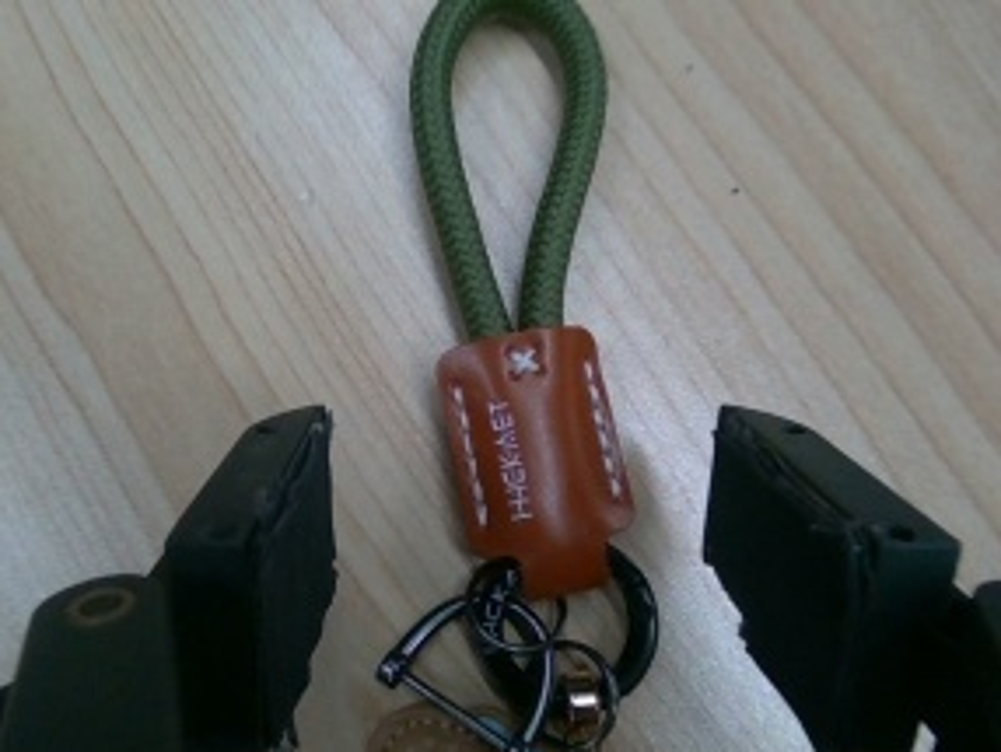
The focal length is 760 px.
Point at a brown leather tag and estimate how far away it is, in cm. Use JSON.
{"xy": [533, 438], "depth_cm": 11.3}
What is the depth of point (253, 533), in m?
0.07
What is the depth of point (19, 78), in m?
0.13
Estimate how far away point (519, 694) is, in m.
0.11
